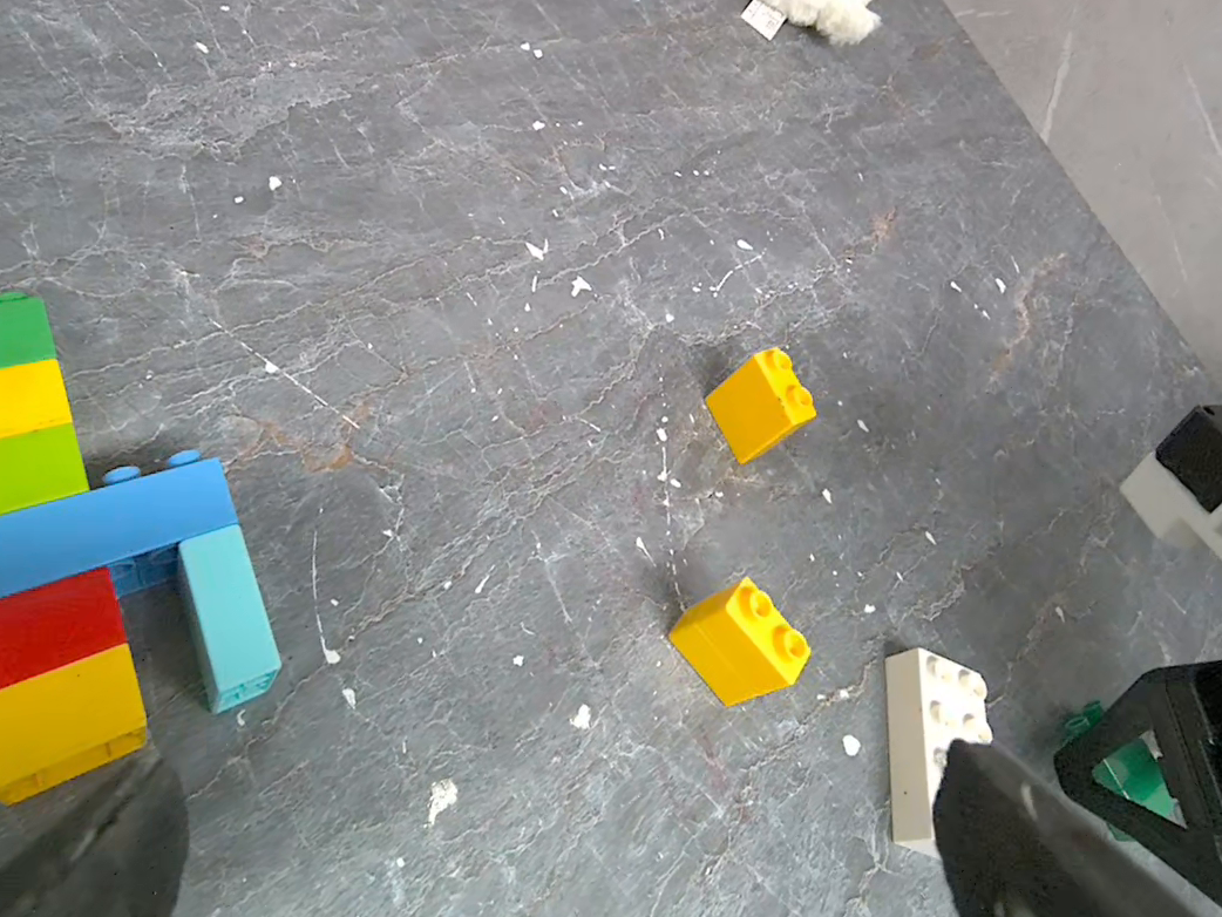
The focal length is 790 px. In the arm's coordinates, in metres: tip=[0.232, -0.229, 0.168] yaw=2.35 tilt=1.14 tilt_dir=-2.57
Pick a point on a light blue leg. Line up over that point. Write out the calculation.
Light blue leg: at (228, 623)
Spot straight below the gripper: (330, 894)
Gap right in the picture ≈ -0.041 m
Gap up in the picture ≈ 0.052 m
Picture right, in the arm's axes = (cos(yaw), sin(yaw)) = (cos(2.35), sin(2.35)) = (-0.703, 0.711)
Picture up, in the arm's axes = (-sin(yaw), cos(yaw)) = (-0.711, -0.703)
Move = gap right · picture right + gap up · picture up = -0.041 · (-0.703, 0.711) + 0.052 · (-0.711, -0.703) = (-0.008, -0.066) m
Target = tip + move = (0.232, -0.229) + (-0.008, -0.066) = (0.224, -0.295) m
Length of the move = √((-0.008)² + (-0.066)²) = 0.066 m
Lined up before the move (within 0.02 m)? 0.066 ≥ 0.02, so no
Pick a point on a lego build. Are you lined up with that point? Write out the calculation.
Lego build: at (87, 541)
Spot straight below the gripper: (330, 894)
Gap right in the picture ≈ -0.078 m
Gap up in the picture ≈ 0.066 m
Picture right, in the arm's axes = (cos(yaw), sin(yaw)) = (cos(2.35), sin(2.35)) = (-0.703, 0.711)
Picture up, in the arm's axes = (-sin(yaw), cos(yaw)) = (-0.711, -0.703)
Move = gap right · picture right + gap up · picture up = -0.078 · (-0.703, 0.711) + 0.066 · (-0.711, -0.703) = (0.008, -0.102) m
Target = tip + move = (0.232, -0.229) + (0.008, -0.102) = (0.240, -0.331) m
Length of the move = √(0.008² + (-0.102)²) = 0.102 m
Lined up (within 0.02 m)? 0.102 ≥ 0.02, so no
